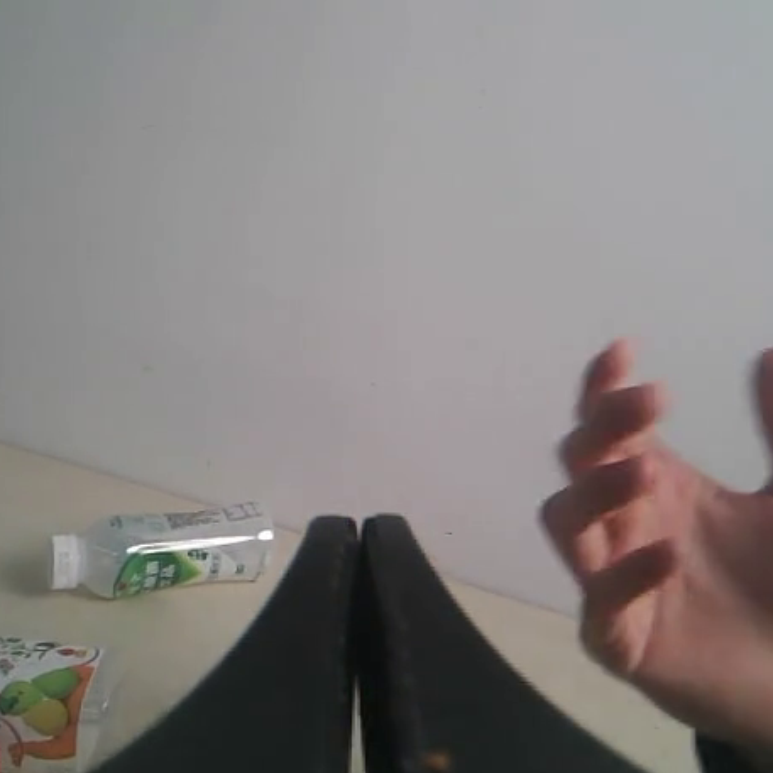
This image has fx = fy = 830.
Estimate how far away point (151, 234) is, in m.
0.781
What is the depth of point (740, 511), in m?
0.270
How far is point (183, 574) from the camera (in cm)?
66.4
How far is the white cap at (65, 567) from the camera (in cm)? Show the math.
Actual size ≈ 4.1 cm
Opposite edges: (65, 535), (65, 589)
Apparent size = 589 - 535 = 54 px
Distance = focal length * actual size / apparent size = 830 * 4.1 / 54 = 63.0 cm
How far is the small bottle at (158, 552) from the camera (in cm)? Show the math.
Actual size ≈ 17.0 cm
Opposite edges: (51, 563), (270, 541)
Apparent size = sqrt((270 - 51)^2 + (563 - 541)^2) = 220 px
Distance = focal length * actual size / apparent size = 830 * 17.0 / 220 = 64.1 cm
